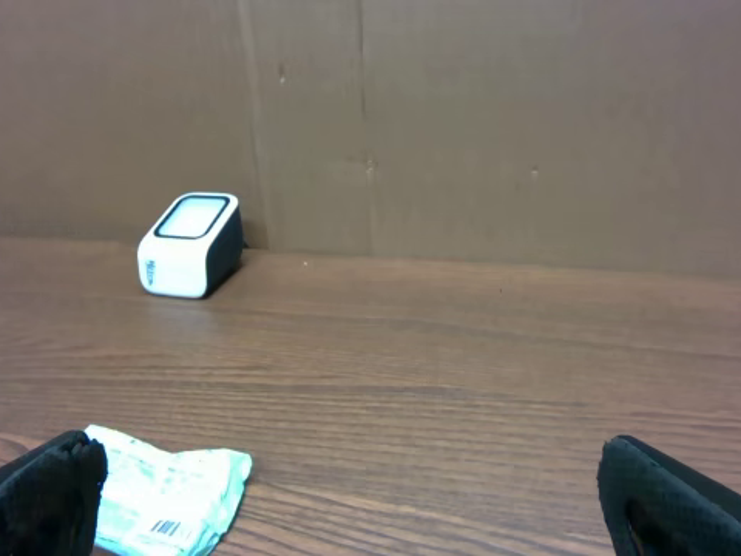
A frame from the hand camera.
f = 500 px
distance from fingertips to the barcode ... 23.9 centimetres
